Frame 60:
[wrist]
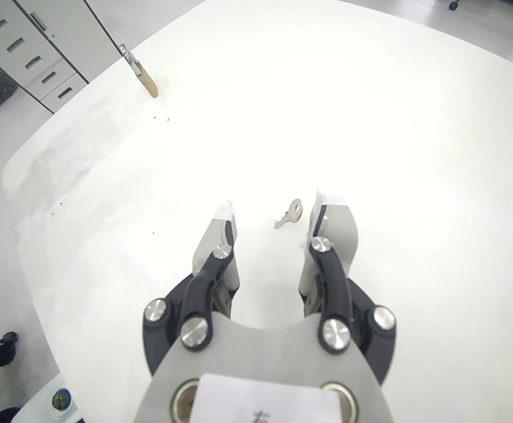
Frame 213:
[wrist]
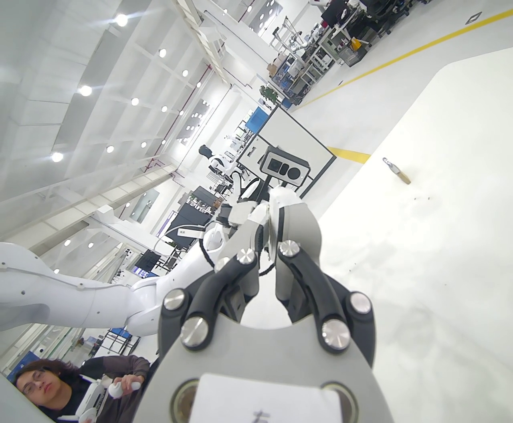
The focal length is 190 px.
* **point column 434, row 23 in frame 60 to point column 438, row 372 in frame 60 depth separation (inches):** 43.5
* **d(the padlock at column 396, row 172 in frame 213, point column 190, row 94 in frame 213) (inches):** 250.4
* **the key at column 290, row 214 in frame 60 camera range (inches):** 6.4
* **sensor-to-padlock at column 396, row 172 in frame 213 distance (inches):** 14.0
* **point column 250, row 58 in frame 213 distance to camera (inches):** 183.2
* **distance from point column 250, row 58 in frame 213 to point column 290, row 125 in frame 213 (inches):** 153.3
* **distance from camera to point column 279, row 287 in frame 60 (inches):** 5.7
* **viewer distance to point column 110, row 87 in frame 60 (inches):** 11.9
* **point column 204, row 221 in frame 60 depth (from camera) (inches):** 7.0
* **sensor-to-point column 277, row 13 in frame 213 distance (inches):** 194.9
